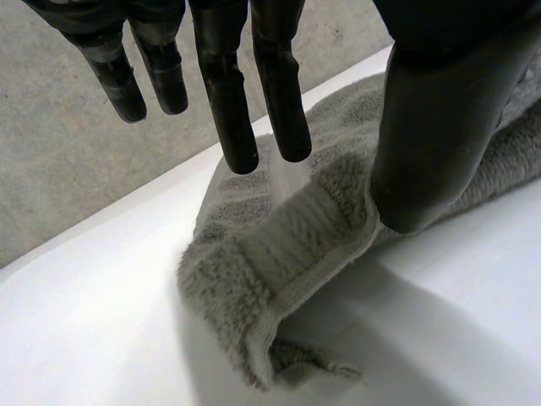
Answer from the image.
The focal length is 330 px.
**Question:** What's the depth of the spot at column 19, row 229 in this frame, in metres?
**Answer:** 0.547m

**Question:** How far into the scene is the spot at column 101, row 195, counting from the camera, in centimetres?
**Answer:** 58.1cm

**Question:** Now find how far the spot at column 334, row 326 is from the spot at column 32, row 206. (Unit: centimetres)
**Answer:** 59.0cm

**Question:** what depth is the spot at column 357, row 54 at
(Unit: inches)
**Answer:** 27.8in

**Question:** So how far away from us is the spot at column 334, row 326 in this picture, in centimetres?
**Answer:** 13.9cm

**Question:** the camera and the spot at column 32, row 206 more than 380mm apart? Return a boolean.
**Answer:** true

